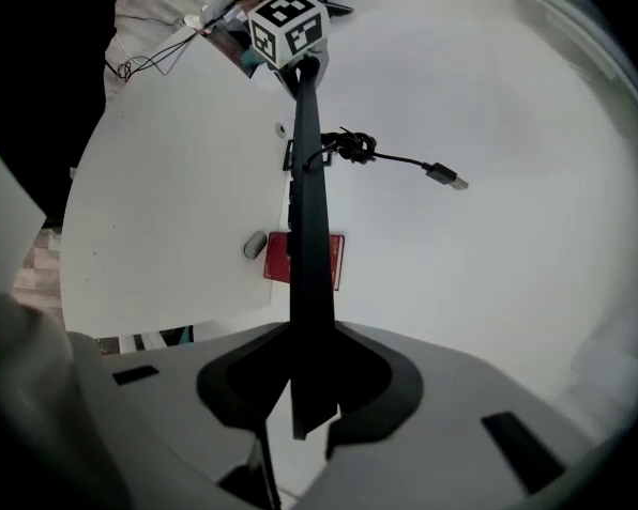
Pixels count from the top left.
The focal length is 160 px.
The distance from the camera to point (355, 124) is 494 mm.
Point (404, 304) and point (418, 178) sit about 374 mm from each other.
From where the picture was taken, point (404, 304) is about 422 mm away.
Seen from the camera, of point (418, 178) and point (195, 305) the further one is point (418, 178).
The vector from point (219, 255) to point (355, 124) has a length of 649 mm.
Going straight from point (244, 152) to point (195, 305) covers 457 mm.
